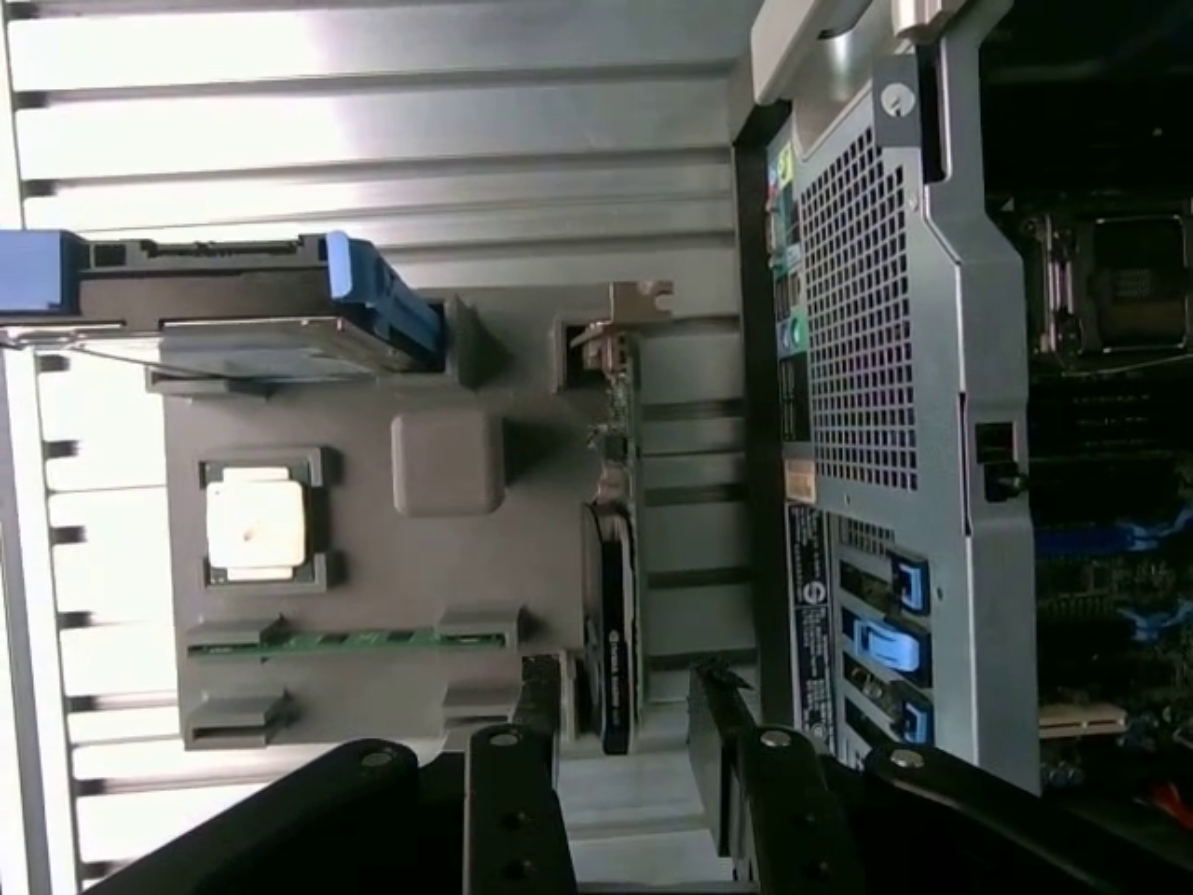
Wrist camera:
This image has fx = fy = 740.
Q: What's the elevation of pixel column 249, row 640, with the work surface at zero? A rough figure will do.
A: approx. 3cm
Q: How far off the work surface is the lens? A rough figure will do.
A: approx. 34cm
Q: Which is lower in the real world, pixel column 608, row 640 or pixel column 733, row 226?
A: pixel column 733, row 226
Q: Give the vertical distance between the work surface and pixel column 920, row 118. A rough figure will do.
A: approx. 15cm
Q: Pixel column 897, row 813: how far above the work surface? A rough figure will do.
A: approx. 25cm
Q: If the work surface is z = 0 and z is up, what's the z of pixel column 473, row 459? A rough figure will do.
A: approx. 14cm
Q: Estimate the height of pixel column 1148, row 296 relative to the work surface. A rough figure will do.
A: approx. 2cm
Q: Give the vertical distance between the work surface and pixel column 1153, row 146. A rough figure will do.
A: approx. 2cm
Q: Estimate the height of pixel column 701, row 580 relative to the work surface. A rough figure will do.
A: approx. 0cm
